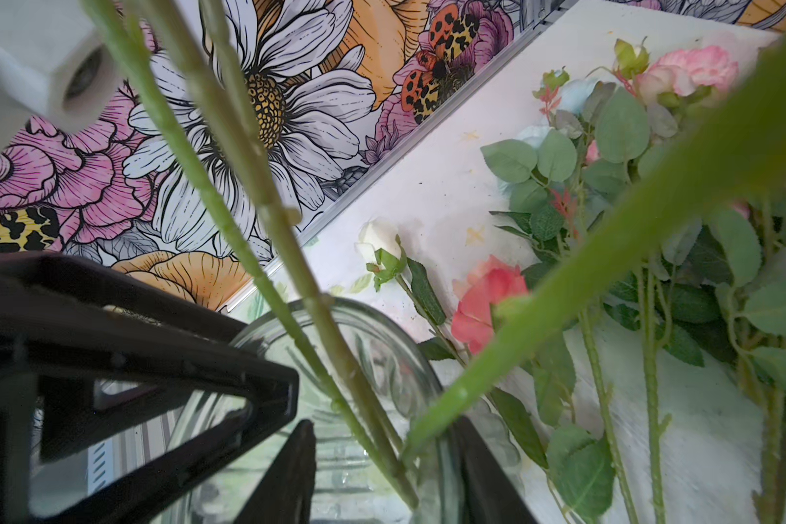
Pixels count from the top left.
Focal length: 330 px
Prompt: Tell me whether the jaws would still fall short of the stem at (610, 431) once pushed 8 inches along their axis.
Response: no

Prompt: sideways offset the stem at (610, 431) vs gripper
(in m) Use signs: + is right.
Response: 0.15

